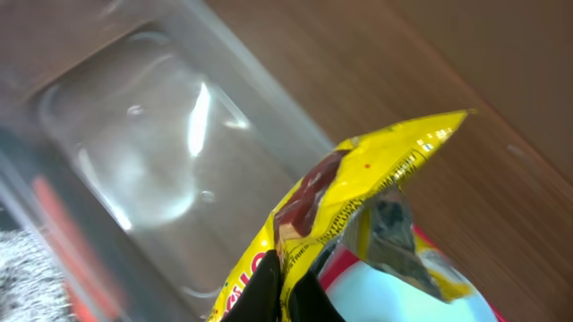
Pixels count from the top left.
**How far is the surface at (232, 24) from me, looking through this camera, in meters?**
About 0.338 m.

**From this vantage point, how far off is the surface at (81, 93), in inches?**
The camera is 11.7 in from the surface at (81, 93).

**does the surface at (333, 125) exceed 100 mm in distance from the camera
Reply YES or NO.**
YES

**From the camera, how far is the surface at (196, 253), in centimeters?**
Close to 27.5 cm.

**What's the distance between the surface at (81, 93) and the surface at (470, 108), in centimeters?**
My estimate is 44.3 cm.

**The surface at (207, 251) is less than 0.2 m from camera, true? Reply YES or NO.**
NO

